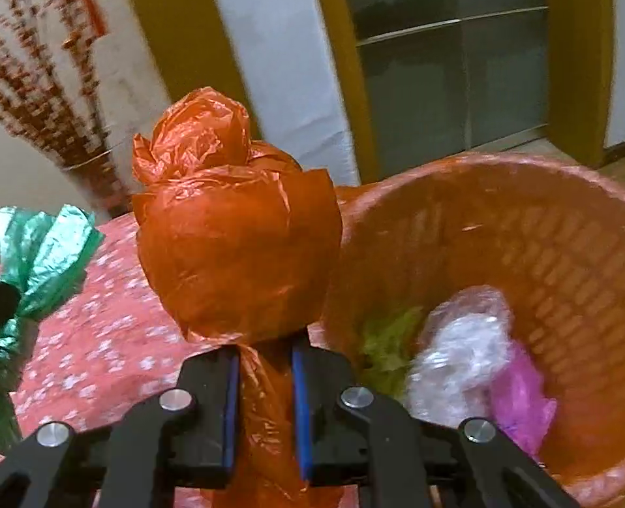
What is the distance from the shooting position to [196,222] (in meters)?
0.092

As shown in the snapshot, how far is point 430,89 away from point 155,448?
138.5 cm

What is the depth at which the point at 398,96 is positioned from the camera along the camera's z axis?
1.231 metres

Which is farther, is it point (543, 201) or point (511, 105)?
point (511, 105)

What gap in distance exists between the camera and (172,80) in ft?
2.416

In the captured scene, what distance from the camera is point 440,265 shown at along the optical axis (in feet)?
1.207

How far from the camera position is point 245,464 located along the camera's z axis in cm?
8.9

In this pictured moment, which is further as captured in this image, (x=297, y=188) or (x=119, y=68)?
(x=119, y=68)

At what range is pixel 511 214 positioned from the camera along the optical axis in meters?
0.333

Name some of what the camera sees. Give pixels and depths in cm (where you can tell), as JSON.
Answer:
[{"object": "green bag", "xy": [40, 268], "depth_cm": 15.8}, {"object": "knotted orange plastic bag", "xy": [239, 268], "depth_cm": 9.5}, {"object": "floral tablecloth", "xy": [117, 339], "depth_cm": 27.1}, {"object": "orange basket", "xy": [613, 268]}]

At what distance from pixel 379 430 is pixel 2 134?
3.331ft

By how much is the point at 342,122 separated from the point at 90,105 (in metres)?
0.586

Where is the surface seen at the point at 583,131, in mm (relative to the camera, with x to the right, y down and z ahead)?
(1059, -436, 1231)

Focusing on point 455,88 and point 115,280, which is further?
point 455,88

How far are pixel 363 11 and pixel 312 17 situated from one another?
0.390 meters

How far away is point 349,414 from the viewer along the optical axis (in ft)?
0.253

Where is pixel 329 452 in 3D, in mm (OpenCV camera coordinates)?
(4, 38, 71)

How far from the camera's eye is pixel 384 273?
329mm
